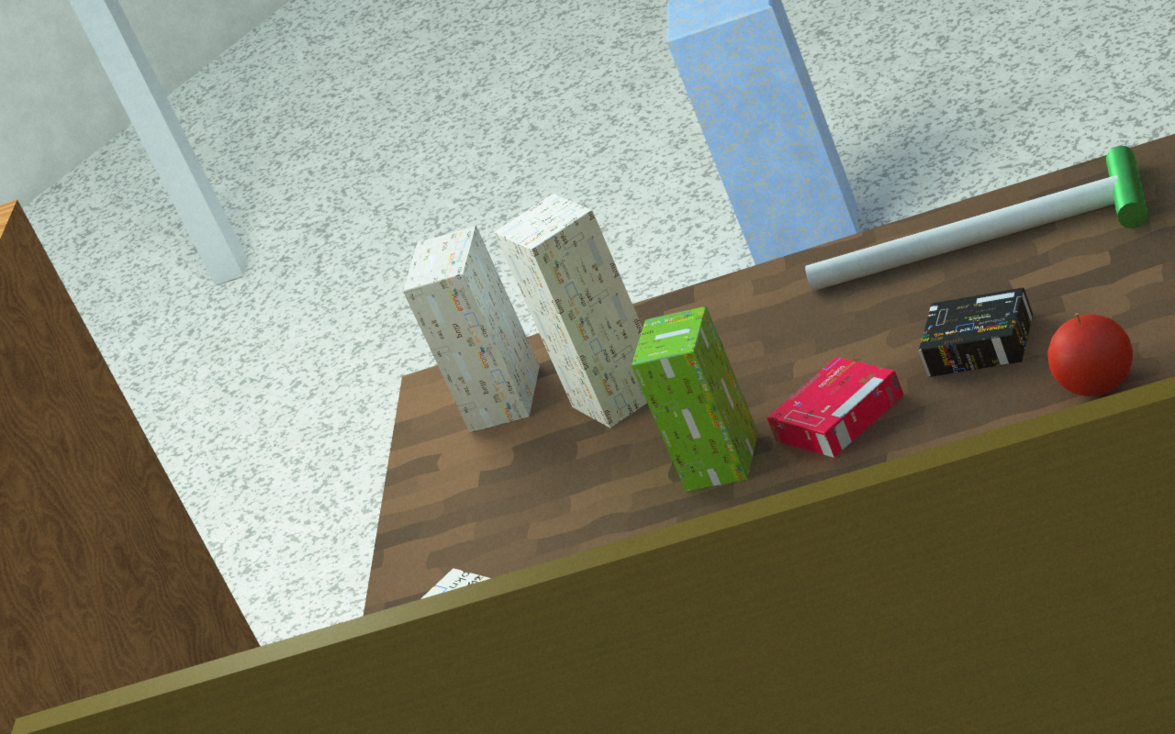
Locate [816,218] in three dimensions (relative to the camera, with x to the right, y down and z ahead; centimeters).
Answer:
(37.6, -24.3, 455.0)

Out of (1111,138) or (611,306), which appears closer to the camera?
(611,306)

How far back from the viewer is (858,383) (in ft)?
7.85

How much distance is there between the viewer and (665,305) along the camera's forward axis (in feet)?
8.82

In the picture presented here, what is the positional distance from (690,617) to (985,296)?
84.6 centimetres

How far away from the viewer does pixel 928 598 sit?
64.92 inches

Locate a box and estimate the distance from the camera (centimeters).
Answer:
(695, 399), 234.3 centimeters

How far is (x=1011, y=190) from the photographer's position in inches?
103.53

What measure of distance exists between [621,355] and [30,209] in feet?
12.37

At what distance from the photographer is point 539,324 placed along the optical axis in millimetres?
2537

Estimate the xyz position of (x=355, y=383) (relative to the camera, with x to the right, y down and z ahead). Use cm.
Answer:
(-40.4, 2.8, 483.2)

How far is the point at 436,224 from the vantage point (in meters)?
5.25

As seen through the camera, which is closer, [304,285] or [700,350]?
[700,350]

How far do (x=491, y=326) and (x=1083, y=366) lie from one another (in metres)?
0.58

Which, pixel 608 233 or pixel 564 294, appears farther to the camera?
pixel 608 233

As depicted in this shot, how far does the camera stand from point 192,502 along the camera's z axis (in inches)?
184.66

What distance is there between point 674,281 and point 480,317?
217.9cm

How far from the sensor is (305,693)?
1699mm
